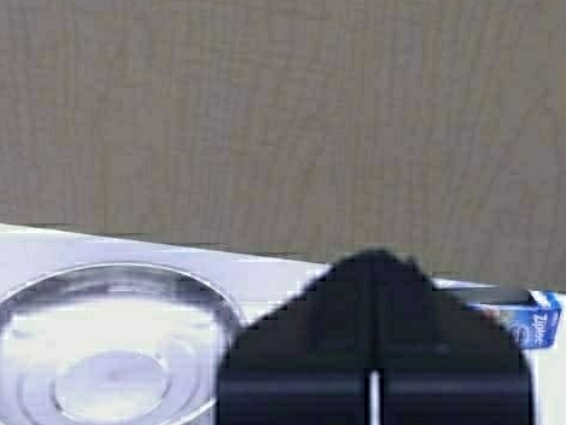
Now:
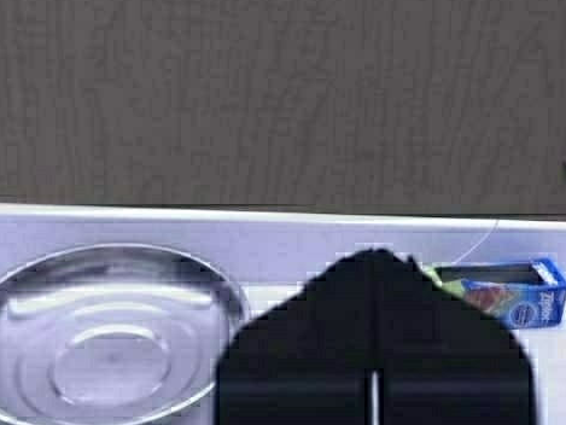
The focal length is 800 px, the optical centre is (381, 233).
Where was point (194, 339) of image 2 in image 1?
[194, 359]
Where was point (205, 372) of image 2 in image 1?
[205, 391]
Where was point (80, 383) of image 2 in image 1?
[81, 401]
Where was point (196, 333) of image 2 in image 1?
[195, 352]
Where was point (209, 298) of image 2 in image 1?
[209, 318]
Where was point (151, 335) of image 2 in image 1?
[151, 353]
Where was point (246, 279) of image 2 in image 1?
[246, 299]
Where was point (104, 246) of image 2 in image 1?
[105, 266]
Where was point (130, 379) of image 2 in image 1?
[130, 397]
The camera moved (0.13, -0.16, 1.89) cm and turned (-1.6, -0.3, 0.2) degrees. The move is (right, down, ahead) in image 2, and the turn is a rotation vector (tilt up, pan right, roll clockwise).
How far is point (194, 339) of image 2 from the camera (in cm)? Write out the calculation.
Same point in image 1: (194, 359)
Lens distortion: small
Without the rotation = (194, 359) rotated by (1.6, 0.3, -0.2) degrees = (200, 337)
Parallax in x = 200 − 194 = 6 px, too small to triangulate
Estimated depth ≈ 84.8 cm
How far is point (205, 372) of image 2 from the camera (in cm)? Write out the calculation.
Same point in image 1: (205, 391)
Lens distortion: small
Without the rotation = (205, 391) rotated by (1.6, 0.3, -0.2) degrees = (211, 368)
Parallax in x = 211 − 205 = 6 px, too small to triangulate
Estimated depth ≈ 81.1 cm
